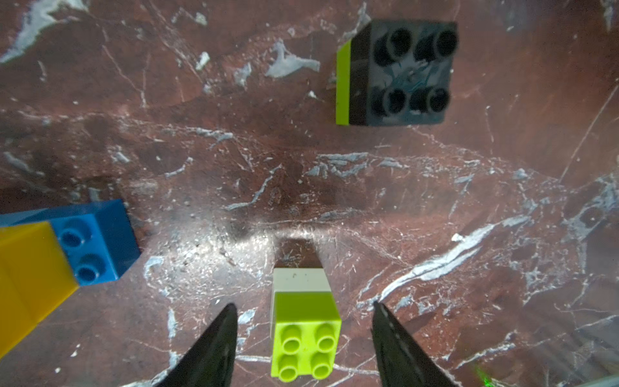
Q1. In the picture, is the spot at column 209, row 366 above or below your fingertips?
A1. The spot at column 209, row 366 appears below the fingertips in the picture.

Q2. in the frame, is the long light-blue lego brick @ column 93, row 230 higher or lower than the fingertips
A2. The long light-blue lego brick @ column 93, row 230 is higher in the frame.

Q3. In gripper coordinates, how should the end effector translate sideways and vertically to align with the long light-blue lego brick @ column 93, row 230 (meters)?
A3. The in-plane displacement from the gripper axis to the long light-blue lego brick @ column 93, row 230 amounts to 0.091 meters left and 0.032 meters up.

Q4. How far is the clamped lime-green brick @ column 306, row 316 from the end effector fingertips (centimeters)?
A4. The separation between the fingertips and the clamped lime-green brick @ column 306, row 316 measures 1.0 centimeters.

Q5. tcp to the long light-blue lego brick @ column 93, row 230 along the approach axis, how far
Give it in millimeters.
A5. The approach depth from the fingertips to the long light-blue lego brick @ column 93, row 230 is about 12 millimeters.

